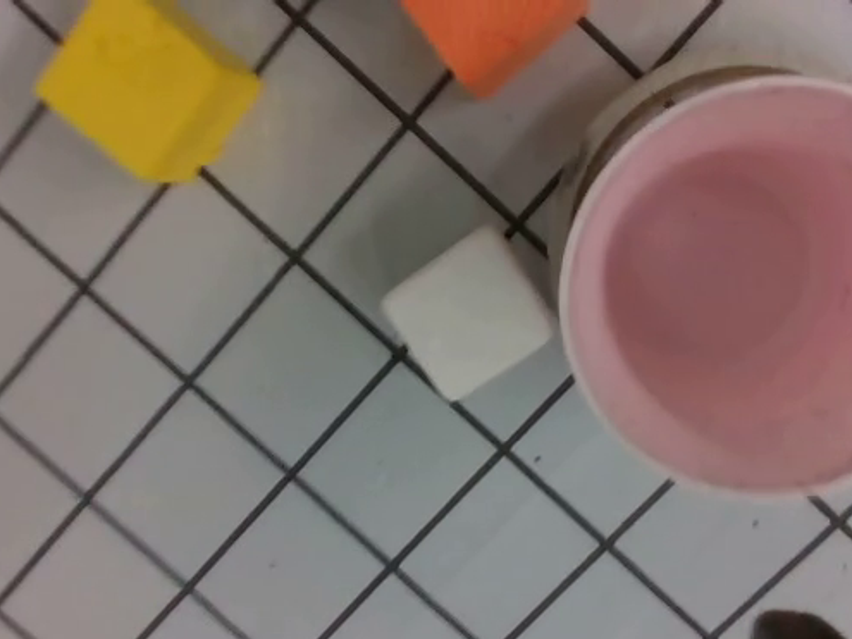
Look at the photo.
If you were aiming the camera, would you swing it right or left to put the yellow cube located at (x=150, y=83) dead centre?
=> Left.
If the white cube located at (x=467, y=310) should be pushed toward the yellow cube located at (x=150, y=83), do the fingers go on its right or left side in the camera image?
=> Right.
